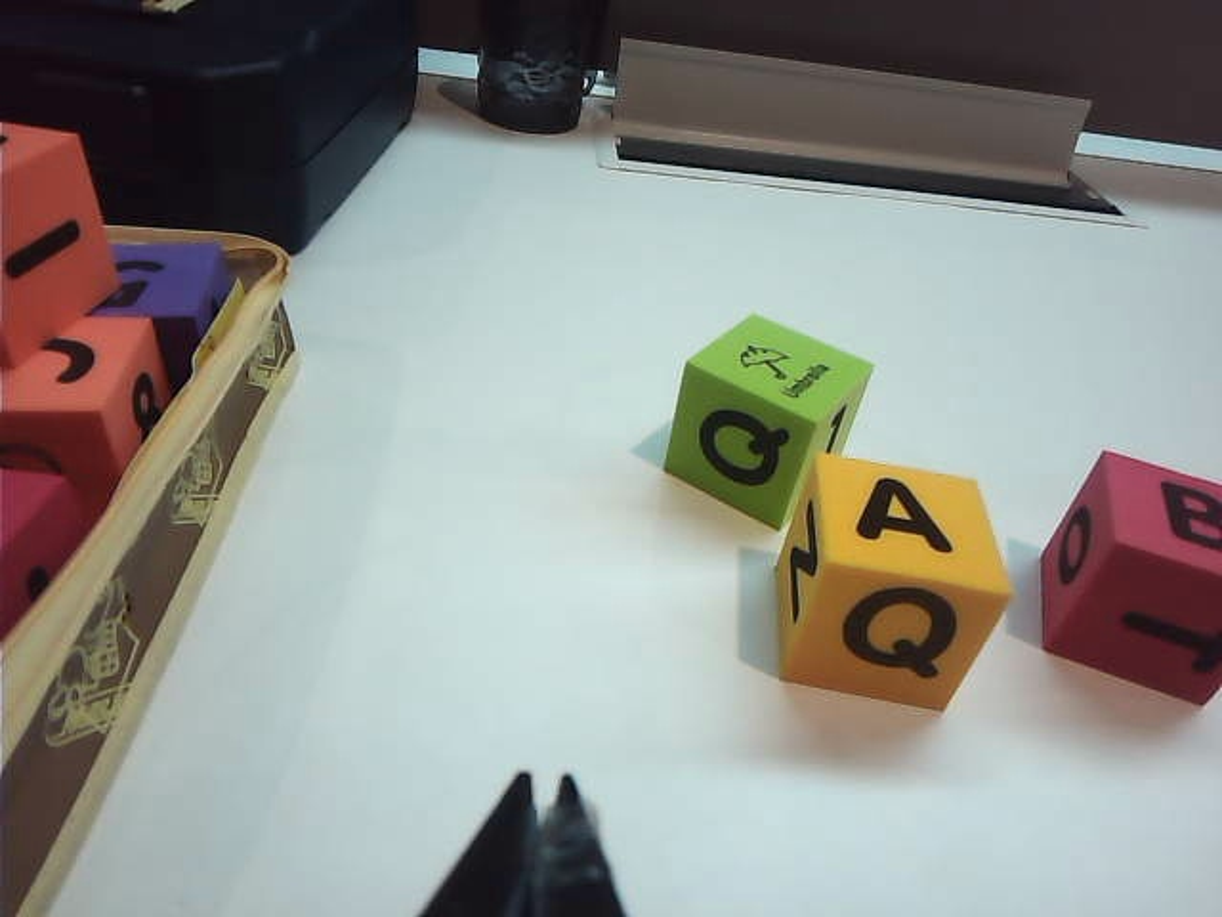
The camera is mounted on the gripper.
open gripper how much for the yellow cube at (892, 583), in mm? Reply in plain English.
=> A gripper closing on the yellow cube at (892, 583) needs an opening of about 69 millimetres.
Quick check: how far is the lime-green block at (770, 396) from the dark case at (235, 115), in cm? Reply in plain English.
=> Going straight from the lime-green block at (770, 396) to the dark case at (235, 115) covers 26 centimetres.
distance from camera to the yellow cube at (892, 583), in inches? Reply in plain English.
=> The z-distance from the camera to the yellow cube at (892, 583) is 9 inches.
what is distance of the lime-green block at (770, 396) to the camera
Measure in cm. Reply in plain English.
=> In this image, the depth of the lime-green block at (770, 396) is roughly 29 centimetres.
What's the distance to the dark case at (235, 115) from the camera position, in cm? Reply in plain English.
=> In this image, the depth of the dark case at (235, 115) is roughly 37 centimetres.
